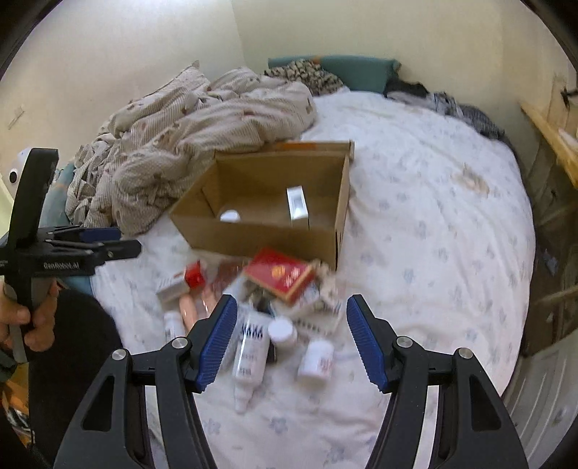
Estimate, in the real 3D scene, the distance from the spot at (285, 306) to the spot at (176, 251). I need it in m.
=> 0.275
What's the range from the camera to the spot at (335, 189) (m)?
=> 0.423
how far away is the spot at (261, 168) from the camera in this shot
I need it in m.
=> 0.436
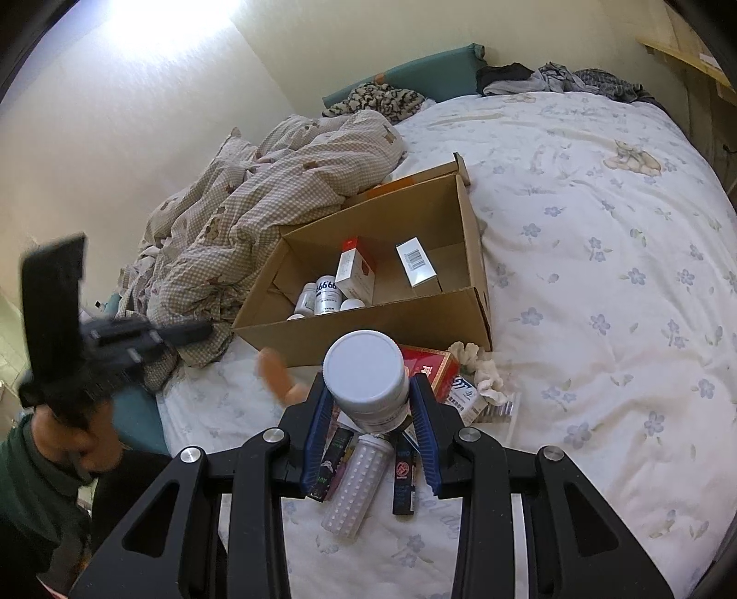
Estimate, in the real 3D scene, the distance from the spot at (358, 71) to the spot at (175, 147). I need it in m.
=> 1.053
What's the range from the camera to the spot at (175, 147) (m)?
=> 1.096
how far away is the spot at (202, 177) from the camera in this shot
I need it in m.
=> 0.573
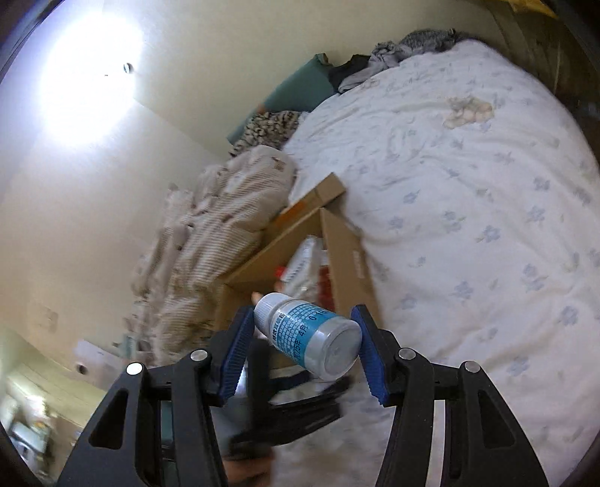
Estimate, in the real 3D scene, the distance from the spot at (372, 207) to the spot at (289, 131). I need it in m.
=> 0.845
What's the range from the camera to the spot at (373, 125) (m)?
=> 0.525
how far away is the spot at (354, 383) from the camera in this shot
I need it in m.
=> 0.256
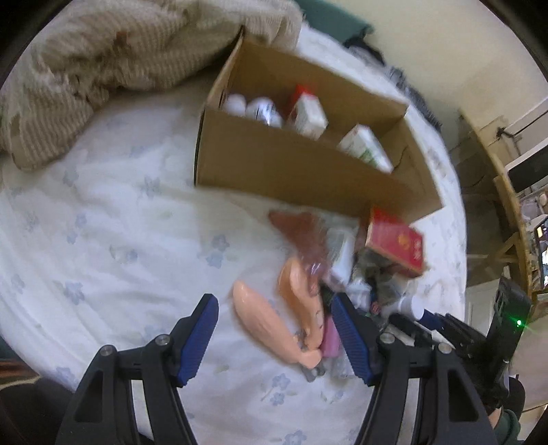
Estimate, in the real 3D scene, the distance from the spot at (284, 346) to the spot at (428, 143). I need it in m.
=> 0.759
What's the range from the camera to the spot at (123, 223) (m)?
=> 0.149
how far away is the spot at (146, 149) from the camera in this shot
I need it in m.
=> 0.182
